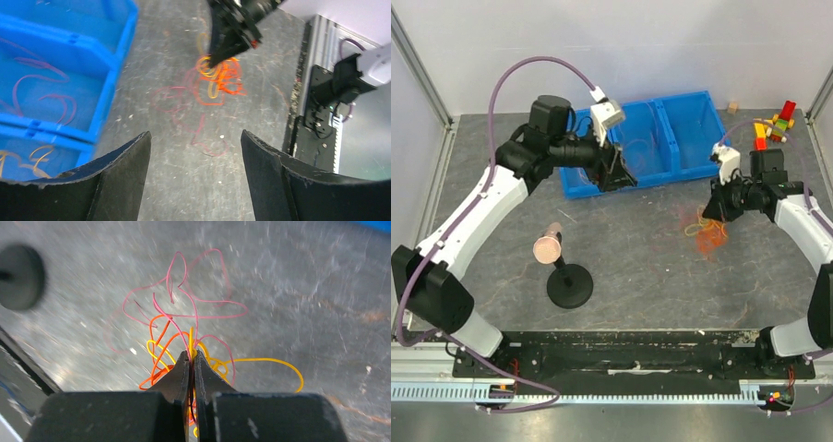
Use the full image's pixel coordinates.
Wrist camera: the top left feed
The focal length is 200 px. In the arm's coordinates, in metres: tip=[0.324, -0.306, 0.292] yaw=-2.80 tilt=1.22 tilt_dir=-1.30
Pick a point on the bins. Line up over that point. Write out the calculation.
Bins: pixel (50, 92)
Where the gripper would land: (172, 164)
Offset right in the picture ≈ -0.249 m
Offset up in the picture ≈ 0.135 m
Picture right, in the arm's axes = (cos(yaw), sin(yaw)) = (cos(-2.80), sin(-2.80)) = (-0.942, -0.335)
Picture up, in the arm's axes = (-sin(yaw), cos(yaw)) = (0.335, -0.942)
Move = offset right · picture right + offset up · picture up = -0.249 · (-0.942, -0.335) + 0.135 · (0.335, -0.942) = (0.280, -0.044) m
New position = tip + move = (0.324, -0.306) + (0.280, -0.044) = (0.604, -0.350) m
Distance to move = √(0.280² + (-0.044)²) = 0.283 m
Already lined up (within 0.02 m)? 0.283 ≥ 0.02, so no
